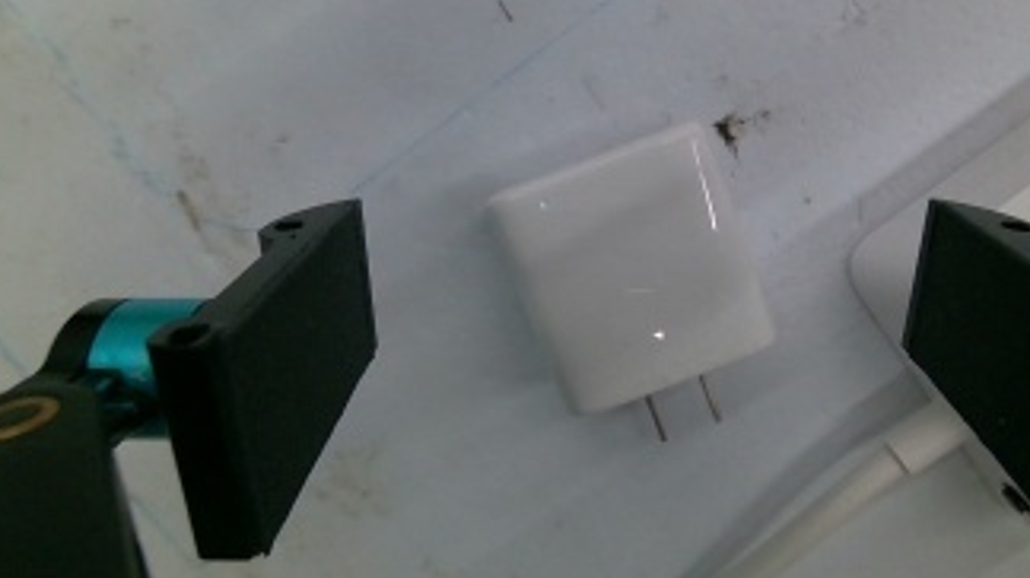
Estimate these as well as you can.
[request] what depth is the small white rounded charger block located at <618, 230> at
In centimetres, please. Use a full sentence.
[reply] Along the camera's viewing axis, the small white rounded charger block located at <618, 230> is 13.6 centimetres out.
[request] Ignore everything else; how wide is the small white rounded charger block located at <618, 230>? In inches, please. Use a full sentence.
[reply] For the small white rounded charger block located at <618, 230>, the width is 1.8 inches.
